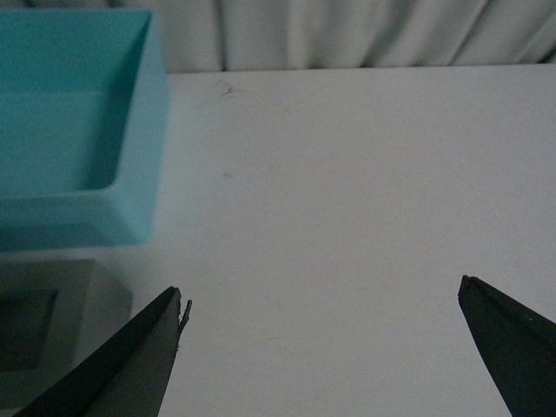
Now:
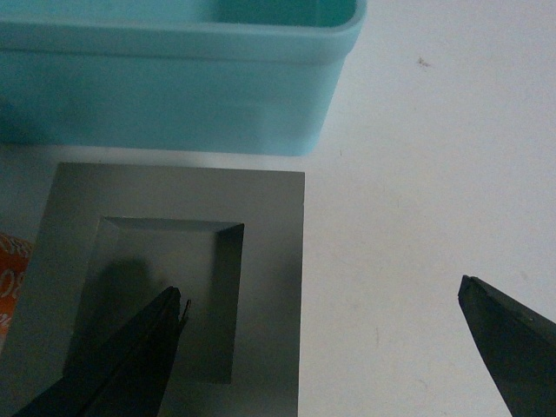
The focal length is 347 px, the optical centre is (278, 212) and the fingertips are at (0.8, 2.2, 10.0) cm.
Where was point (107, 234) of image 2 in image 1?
out of view
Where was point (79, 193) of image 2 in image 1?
out of view
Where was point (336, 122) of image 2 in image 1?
[167, 219]
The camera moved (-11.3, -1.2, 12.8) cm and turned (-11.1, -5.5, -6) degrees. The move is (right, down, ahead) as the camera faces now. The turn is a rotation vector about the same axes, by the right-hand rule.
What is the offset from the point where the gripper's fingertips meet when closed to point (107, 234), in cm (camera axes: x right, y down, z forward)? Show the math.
In image 1: out of view, so can't triangulate
Depth by eye ≈ 12.4 cm
Right of the camera = (x - centre x) * depth / focal length = (107 - 278) * 12.4 / 347 = -6.1 cm
Down from the camera = (y - centre y) * depth / focal length = (234 - 212) * 12.4 / 347 = 0.8 cm
Offset = (right, down, depth) - fingertips = (-6.1, 0.8, 12.4) - (0.8, 2.2, 10.0) = (-6.9, -1.4, 2.4) cm
Between the fingers? no
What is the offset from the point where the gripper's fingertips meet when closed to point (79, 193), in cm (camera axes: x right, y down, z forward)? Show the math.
In image 1: out of view, so can't triangulate
Depth by eye ≈ 12.5 cm
Right of the camera = (x - centre x) * depth / focal length = (79 - 278) * 12.5 / 347 = -7.2 cm
Down from the camera = (y - centre y) * depth / focal length = (193 - 212) * 12.5 / 347 = -0.7 cm
Offset = (right, down, depth) - fingertips = (-7.2, -0.7, 12.5) - (0.8, 2.2, 10.0) = (-8.0, -2.9, 2.5) cm
Between the fingers? no
